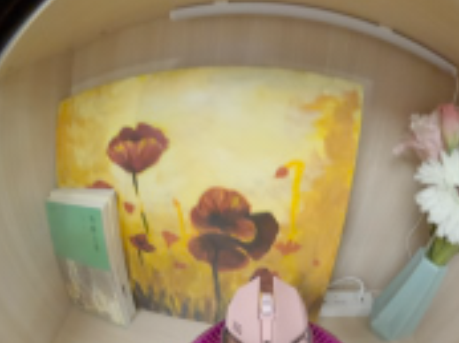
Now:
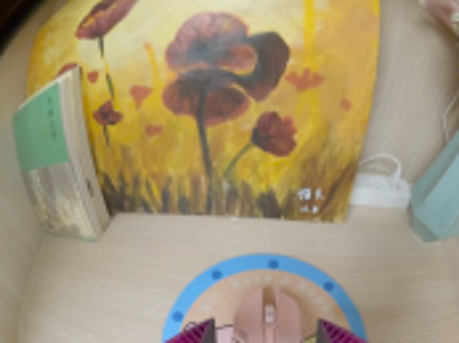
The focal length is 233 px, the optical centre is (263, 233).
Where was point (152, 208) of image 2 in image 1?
[173, 313]
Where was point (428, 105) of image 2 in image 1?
[393, 233]
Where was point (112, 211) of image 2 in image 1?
[139, 307]
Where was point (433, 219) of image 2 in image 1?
[385, 328]
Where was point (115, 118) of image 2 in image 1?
[148, 247]
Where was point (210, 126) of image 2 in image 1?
[221, 272]
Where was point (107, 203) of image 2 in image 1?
[136, 302]
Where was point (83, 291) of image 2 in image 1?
out of view
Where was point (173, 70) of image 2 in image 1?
[196, 229]
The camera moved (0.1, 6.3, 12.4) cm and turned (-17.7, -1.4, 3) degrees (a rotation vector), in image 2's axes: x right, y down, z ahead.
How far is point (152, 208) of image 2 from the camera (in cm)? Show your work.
In image 1: (173, 313)
Lens distortion: too large to triangulate
Estimated depth ≈ 29.1 cm
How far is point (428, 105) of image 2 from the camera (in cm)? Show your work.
In image 1: (393, 233)
Lens distortion: too large to triangulate
Estimated depth ≈ 23.9 cm
